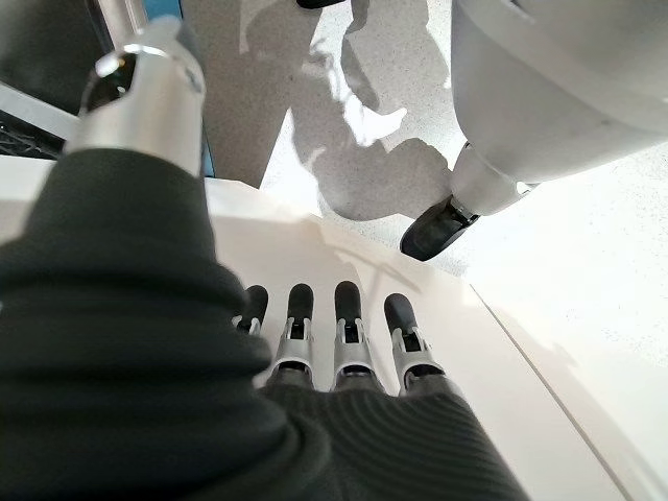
[request] Give me the range from the camera to the surface at (248, 26). (in cm)
[reply] 56.4 cm
[request] Depth reading at the surface at (291, 181), in cm?
[reply] 60.3 cm
[request] Can you tell how far the surface at (648, 282) is from the camera, in cm?
[reply] 50.4 cm
[request] i need the depth for the surface at (540, 210)
(in cm)
[reply] 53.5 cm
